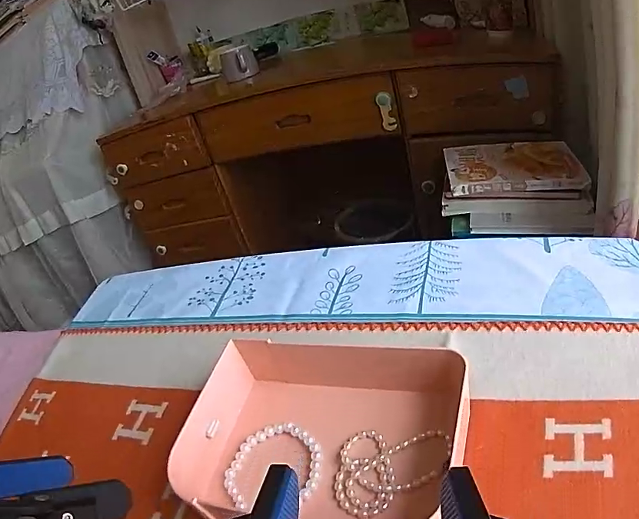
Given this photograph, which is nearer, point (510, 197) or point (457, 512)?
point (457, 512)

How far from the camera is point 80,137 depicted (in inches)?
55.64

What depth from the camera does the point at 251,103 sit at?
1175 mm

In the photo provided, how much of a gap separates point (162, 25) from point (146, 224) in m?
0.804

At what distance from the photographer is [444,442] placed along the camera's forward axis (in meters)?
0.294

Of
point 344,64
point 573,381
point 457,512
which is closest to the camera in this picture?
point 457,512

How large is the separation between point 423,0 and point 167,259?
1246mm

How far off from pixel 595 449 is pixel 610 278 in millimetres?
193

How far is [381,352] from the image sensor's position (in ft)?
1.082

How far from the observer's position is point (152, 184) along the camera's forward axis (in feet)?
4.578

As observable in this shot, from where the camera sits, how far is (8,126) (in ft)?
4.618

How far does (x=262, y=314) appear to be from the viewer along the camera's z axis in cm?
47.1

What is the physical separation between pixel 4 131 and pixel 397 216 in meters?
1.442

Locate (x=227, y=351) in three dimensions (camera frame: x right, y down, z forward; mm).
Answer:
(-72, 69, 359)

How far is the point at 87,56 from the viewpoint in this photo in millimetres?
1387

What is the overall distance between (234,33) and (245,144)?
2.320 feet

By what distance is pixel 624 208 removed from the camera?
583 mm

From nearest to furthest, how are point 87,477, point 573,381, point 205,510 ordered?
point 205,510 → point 573,381 → point 87,477

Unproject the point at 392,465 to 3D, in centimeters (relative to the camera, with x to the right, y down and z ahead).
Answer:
(4.8, 13.5, 29.0)

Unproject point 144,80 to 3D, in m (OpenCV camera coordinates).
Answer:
(-0.628, -0.670, 1.553)

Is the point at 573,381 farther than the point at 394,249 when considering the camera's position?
No

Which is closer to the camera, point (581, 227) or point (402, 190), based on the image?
point (581, 227)

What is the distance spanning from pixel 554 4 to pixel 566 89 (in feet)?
0.779
